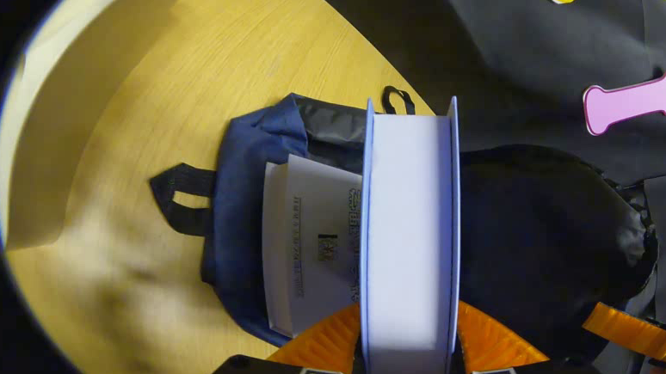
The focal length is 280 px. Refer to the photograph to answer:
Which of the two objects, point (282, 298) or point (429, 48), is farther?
point (429, 48)

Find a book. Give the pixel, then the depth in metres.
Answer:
(409, 263), 0.109 metres

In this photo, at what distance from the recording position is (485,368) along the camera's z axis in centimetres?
6.7

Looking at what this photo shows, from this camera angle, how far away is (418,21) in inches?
13.98

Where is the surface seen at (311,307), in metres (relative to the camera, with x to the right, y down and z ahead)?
(-0.022, 0.104, 0.193)

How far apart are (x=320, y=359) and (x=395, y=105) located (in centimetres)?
48.6

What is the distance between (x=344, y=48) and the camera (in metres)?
0.394

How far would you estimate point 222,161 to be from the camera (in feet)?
0.741

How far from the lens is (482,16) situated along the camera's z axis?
30.3 centimetres

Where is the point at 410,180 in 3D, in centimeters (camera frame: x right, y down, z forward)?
(3.3, -0.3, 11.5)

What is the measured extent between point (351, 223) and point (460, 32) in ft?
1.287

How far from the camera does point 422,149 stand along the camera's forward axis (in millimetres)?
117

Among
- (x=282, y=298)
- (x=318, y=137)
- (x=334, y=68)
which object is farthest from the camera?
(x=334, y=68)

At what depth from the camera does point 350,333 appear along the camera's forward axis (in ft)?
0.361

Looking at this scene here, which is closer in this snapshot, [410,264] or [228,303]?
[410,264]

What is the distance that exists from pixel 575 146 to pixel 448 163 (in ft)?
2.219

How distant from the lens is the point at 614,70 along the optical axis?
243 millimetres

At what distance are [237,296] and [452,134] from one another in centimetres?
22.1
